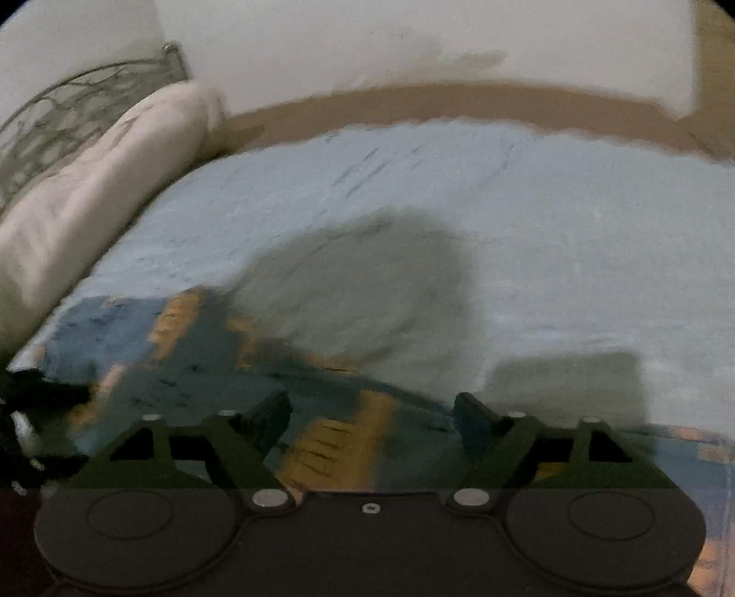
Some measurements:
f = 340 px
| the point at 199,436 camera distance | 3.3 inches |
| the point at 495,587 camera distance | 1.3 inches |
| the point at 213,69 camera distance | 48.3 inches |
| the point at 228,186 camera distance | 19.7 inches |
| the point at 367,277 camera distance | 10.2 inches |
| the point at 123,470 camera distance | 2.1 inches |
